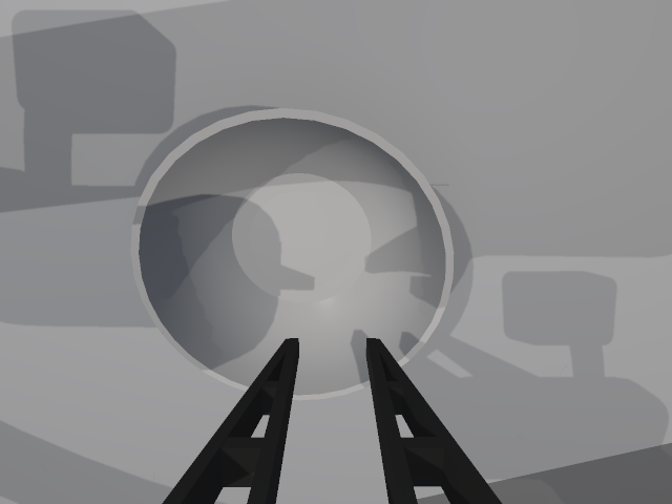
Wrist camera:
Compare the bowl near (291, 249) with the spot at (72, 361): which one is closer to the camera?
the bowl near (291, 249)
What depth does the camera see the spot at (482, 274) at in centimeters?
19.7 centimetres
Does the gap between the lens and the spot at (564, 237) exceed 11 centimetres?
yes
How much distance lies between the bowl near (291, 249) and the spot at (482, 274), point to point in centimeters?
9.5 centimetres
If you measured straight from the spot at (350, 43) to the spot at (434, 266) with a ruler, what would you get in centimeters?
9.5 centimetres
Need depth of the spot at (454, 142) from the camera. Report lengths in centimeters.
17.1 centimetres
